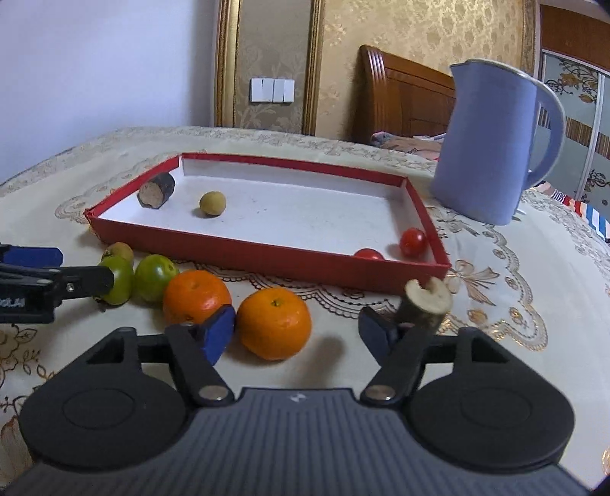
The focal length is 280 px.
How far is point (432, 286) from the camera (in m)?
0.173
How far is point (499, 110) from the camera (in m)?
0.279
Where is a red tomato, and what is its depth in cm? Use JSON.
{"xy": [414, 242], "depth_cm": 24.2}
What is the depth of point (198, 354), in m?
0.074
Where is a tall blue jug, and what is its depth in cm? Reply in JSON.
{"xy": [481, 176], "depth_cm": 32.5}
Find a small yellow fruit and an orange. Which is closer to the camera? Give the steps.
Small yellow fruit: pixel (212, 203), depth ≈ 28.1 cm
Orange: pixel (274, 319), depth ≈ 14.5 cm
Comparison: 14.5 < 28.1
Closer: orange
